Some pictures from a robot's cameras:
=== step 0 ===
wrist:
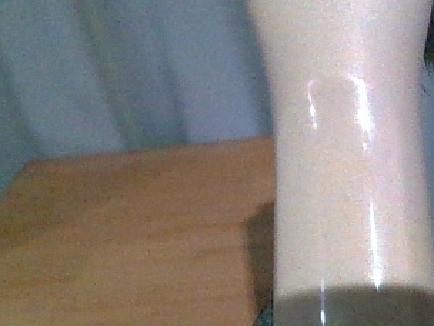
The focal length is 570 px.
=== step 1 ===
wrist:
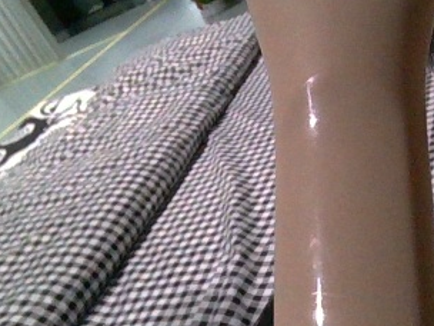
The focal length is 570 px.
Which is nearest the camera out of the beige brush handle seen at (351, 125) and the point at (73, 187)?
the beige brush handle seen at (351, 125)
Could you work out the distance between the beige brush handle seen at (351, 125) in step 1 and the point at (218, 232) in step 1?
~80.8 cm
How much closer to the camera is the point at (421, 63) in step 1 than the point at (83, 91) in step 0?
63.5 cm
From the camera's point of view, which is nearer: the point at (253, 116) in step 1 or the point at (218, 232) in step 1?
the point at (218, 232) in step 1
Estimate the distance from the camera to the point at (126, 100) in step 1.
~146.4 cm
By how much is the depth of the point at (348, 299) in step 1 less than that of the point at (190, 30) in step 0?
60.5 cm
